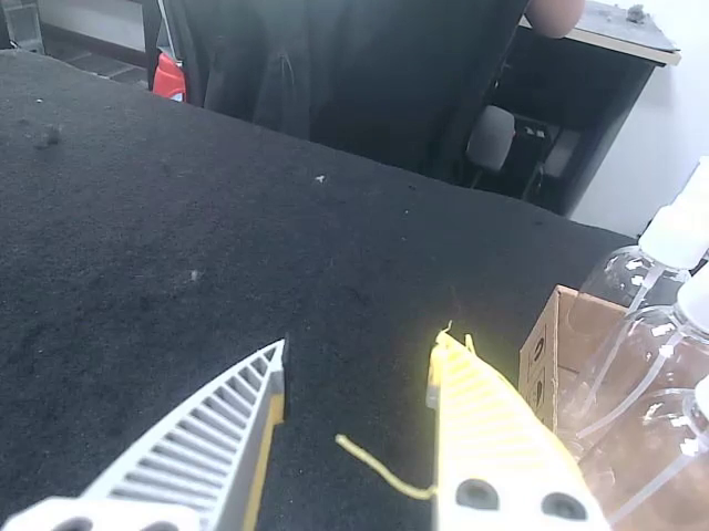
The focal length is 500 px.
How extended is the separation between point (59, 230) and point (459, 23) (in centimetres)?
44.3

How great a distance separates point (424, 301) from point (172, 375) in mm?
160

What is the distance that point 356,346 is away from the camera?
0.947 ft

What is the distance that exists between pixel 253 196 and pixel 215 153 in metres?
0.07

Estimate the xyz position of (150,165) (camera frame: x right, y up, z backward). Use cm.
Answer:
(-15.3, 7.6, -40.3)

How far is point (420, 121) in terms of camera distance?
610 millimetres

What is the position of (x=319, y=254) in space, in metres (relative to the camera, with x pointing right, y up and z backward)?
(-0.016, 0.004, -0.348)

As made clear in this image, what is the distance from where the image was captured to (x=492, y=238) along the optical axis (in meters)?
0.39

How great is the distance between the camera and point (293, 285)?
0.32 meters

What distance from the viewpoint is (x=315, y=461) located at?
0.23 m

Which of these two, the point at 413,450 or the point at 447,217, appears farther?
the point at 447,217

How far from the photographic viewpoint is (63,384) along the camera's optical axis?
0.24m

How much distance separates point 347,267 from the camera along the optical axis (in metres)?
0.34

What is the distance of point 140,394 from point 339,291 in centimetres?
13.1

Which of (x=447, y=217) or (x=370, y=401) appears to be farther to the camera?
(x=447, y=217)

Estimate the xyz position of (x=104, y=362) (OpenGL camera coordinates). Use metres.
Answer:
(-0.120, -0.052, -0.256)

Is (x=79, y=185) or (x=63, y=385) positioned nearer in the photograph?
(x=63, y=385)

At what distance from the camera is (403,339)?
0.982 ft

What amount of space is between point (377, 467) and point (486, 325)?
12.7 centimetres

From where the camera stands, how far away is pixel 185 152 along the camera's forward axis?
426mm

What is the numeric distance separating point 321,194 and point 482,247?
0.435 feet
